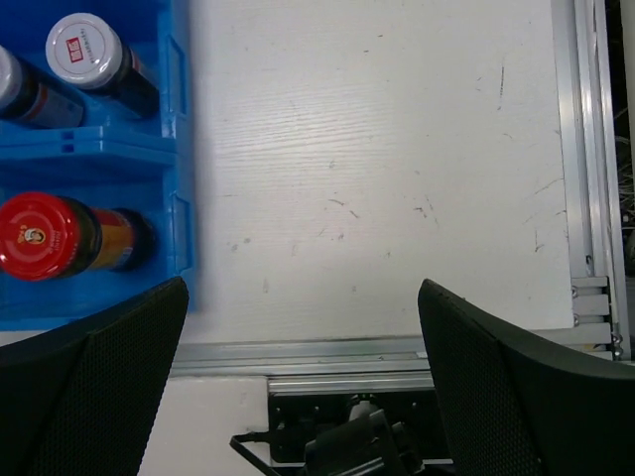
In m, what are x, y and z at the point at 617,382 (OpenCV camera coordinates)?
(0.039, 0.018, 0.050)

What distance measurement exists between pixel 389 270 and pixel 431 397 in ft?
0.440

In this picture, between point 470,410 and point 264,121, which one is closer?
point 470,410

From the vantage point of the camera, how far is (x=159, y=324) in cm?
12.5

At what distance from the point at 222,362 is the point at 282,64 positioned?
32.2 centimetres

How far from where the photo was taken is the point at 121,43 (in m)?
0.330

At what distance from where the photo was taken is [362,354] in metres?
0.404

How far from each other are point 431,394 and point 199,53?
43.2 centimetres

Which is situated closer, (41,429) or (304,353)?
(41,429)

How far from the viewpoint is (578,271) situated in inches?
15.66

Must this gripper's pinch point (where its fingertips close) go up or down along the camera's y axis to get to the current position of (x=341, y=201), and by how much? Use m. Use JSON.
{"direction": "up", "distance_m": 0.060}

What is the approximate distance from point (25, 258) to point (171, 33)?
0.235 metres

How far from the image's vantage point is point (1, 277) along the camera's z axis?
1.378 feet

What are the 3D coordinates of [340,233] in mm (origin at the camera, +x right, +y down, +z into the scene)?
(24, -11, 403)

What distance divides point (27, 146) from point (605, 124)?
1.782ft

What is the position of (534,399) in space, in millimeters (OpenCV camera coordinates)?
(39, 28, 69)

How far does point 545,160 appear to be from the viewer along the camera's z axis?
0.389 metres

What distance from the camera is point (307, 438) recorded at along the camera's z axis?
39.8 centimetres

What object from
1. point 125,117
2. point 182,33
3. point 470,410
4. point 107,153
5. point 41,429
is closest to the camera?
point 41,429

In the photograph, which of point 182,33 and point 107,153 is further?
point 182,33

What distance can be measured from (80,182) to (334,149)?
0.271 metres

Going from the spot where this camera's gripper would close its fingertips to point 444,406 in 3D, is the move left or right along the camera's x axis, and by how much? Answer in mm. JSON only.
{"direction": "right", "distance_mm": 45}

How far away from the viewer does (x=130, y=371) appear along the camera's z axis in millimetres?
106

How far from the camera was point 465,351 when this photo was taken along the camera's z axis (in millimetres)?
101

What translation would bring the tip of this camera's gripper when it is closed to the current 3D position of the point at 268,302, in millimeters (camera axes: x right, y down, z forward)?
(-46, 45, 259)

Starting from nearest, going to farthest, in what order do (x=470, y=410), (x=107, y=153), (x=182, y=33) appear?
(x=470, y=410), (x=107, y=153), (x=182, y=33)

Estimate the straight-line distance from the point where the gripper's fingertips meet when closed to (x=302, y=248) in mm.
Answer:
257
